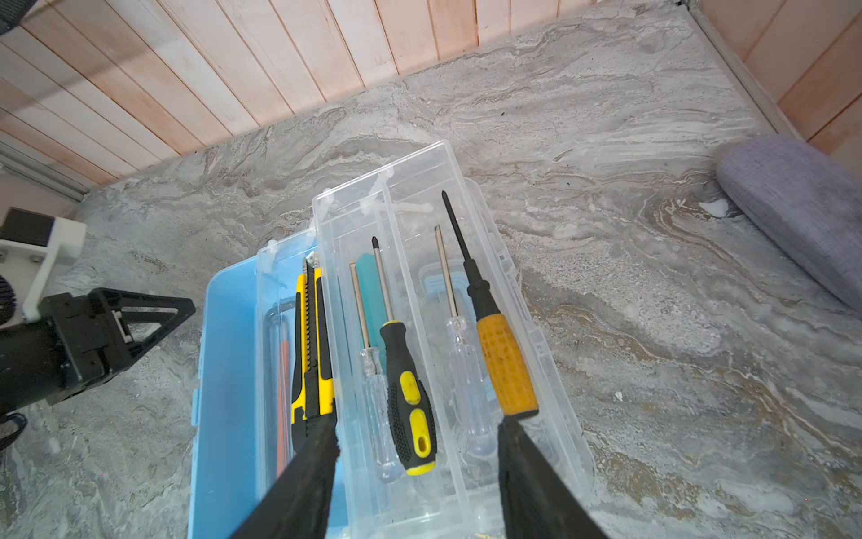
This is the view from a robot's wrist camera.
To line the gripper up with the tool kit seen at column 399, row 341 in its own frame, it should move 5 millimeters left and 45 millimeters down.
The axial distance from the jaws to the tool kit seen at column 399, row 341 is 96 millimeters.
